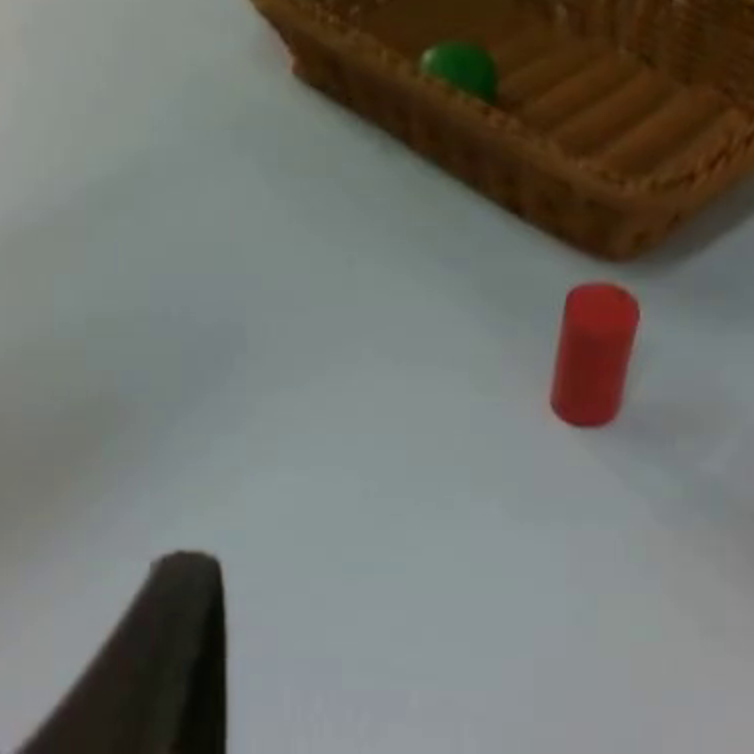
Input: Estimate the cylinder's real width, not how big it looks in the image. Measure in centimeters. Tell me briefly.
Output: The cylinder: about 2.7 cm.
Input: Depth comparison between the green ball and the cylinder: which is farther? Tell me briefly.
Output: My answer is the green ball.
